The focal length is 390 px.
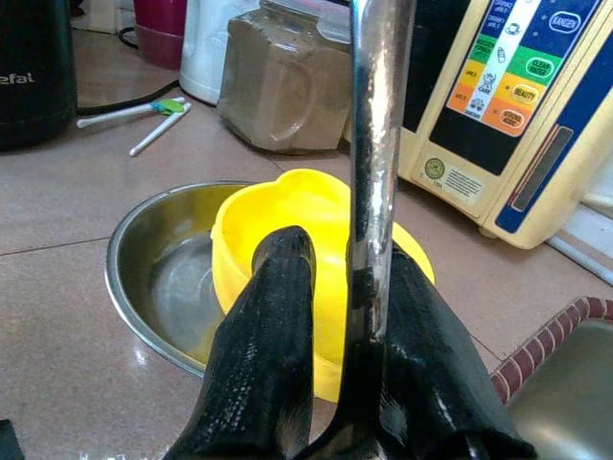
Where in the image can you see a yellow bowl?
(287, 220)

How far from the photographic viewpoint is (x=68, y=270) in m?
0.21

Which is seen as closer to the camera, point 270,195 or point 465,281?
point 270,195

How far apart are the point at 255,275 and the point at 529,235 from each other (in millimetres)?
304

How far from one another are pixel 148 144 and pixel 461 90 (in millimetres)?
280

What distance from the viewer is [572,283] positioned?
340 mm

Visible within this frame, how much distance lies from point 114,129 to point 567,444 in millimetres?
514

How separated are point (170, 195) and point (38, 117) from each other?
0.457ft

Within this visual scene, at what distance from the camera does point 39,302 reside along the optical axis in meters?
0.19

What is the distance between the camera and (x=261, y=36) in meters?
0.34

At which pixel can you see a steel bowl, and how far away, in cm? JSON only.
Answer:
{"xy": [157, 277], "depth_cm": 21.4}

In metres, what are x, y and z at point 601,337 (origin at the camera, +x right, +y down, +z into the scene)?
(0.246, 0.095, 0.315)

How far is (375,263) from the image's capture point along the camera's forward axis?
6.3 cm

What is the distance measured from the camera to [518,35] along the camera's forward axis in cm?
28.3

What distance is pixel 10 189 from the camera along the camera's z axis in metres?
0.25

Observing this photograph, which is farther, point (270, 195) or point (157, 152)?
point (157, 152)

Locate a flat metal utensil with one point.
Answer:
[379,143]

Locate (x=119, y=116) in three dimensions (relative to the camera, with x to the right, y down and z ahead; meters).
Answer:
(-0.181, -0.104, 0.369)

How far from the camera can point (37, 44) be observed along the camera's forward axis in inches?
10.22

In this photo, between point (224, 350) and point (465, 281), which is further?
point (465, 281)
